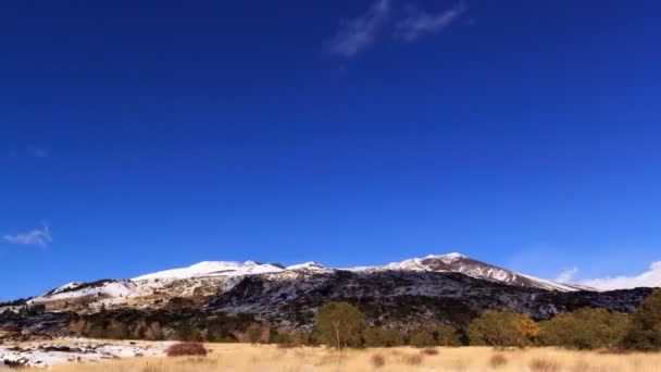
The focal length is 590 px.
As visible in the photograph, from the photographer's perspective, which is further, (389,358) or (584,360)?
(389,358)

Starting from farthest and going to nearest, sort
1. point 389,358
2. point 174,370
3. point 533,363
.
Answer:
point 389,358 > point 533,363 > point 174,370

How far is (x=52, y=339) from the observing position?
78062mm

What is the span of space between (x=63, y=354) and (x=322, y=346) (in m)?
40.1

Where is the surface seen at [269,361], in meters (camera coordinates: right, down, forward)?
(-2.75, 7.87, 26.45)

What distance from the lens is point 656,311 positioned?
42.4m

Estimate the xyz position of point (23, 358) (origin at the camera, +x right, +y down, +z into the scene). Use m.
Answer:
(-17.28, 9.69, 33.22)

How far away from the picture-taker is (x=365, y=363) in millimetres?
25109

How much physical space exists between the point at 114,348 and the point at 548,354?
1612 inches

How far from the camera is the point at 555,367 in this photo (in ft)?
70.2

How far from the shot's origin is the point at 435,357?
3456cm

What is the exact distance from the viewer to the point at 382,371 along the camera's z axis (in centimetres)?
2030

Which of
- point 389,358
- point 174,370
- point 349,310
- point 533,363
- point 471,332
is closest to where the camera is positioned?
point 174,370

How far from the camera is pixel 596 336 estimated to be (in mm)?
50406

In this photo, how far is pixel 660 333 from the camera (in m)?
40.9

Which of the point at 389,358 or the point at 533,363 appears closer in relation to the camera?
the point at 533,363

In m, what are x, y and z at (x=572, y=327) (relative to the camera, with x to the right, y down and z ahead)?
(23.54, 13.81, 57.47)

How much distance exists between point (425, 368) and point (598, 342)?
1309 inches

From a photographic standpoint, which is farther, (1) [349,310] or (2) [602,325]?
(1) [349,310]

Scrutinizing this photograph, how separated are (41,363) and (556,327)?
52.4 m

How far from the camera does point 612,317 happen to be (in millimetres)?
53719

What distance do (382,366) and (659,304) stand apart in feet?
95.1

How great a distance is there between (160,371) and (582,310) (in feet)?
180
